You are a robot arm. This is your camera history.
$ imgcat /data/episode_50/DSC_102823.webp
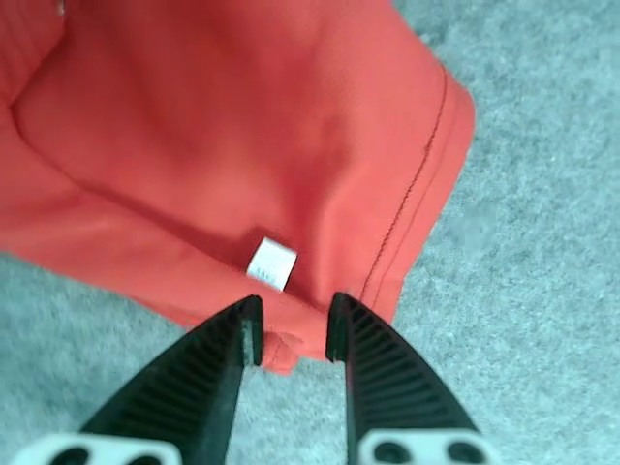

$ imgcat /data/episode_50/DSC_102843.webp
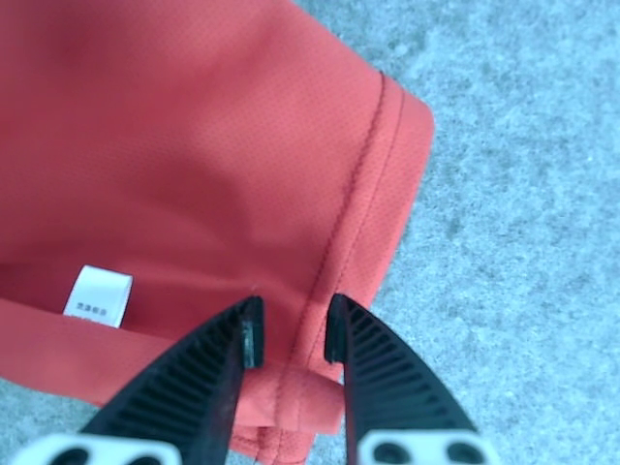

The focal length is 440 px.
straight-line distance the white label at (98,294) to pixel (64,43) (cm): 7.3
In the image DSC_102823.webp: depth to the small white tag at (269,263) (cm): 18.0
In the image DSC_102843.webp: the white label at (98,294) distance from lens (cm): 13.3
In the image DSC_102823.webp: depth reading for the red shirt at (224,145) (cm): 17.0
